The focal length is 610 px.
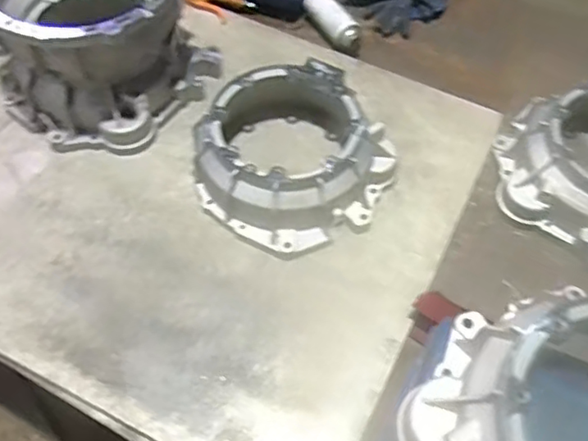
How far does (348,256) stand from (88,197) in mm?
443

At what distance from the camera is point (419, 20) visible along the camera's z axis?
48.62 inches

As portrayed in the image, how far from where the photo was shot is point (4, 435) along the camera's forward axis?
1.27 meters

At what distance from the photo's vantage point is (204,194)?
3.317ft

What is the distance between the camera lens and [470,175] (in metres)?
1.06

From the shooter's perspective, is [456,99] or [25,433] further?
[25,433]

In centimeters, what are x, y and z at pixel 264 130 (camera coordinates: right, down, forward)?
(-5.3, -16.3, 111.4)

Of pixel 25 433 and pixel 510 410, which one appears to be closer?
pixel 510 410

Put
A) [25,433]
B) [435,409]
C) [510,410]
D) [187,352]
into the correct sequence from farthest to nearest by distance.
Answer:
1. [25,433]
2. [187,352]
3. [435,409]
4. [510,410]

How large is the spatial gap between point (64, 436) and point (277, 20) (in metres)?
0.94

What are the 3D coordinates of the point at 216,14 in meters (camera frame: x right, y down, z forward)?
(-0.151, -0.406, 1.208)

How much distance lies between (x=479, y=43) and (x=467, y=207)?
0.40m

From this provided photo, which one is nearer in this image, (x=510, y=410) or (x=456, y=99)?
(x=510, y=410)

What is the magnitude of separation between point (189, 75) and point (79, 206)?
0.30 m

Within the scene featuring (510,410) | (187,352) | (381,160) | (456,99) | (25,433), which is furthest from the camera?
(25,433)

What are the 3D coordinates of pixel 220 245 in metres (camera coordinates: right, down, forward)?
(-0.118, 0.040, 0.982)

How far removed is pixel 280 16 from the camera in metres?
1.24

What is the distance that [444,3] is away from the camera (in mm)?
1223

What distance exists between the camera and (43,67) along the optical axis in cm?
98.5

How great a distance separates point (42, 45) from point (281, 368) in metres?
0.59

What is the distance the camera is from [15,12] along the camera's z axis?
3.356ft

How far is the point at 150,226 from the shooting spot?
3.309ft

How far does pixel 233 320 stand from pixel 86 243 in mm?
279
